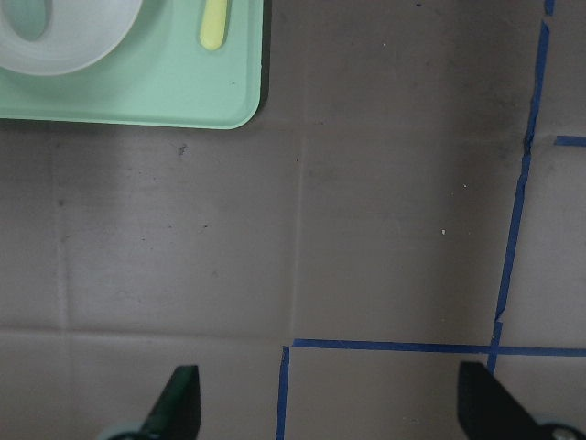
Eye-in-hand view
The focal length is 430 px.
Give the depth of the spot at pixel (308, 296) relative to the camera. 46.5 centimetres
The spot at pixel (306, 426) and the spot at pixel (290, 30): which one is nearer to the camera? the spot at pixel (290, 30)
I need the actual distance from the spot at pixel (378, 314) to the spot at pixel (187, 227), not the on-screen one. 22.8 centimetres
